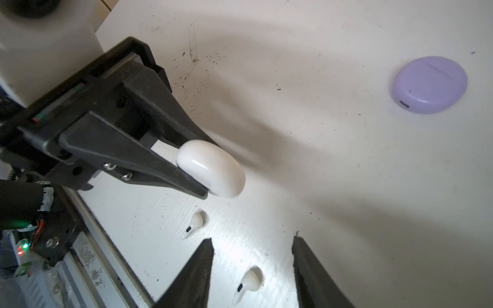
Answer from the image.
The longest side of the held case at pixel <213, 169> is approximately 44 mm.
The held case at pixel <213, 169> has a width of 23 mm.
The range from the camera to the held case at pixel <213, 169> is 99 mm.
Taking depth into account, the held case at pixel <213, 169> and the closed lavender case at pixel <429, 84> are 196 mm apart.
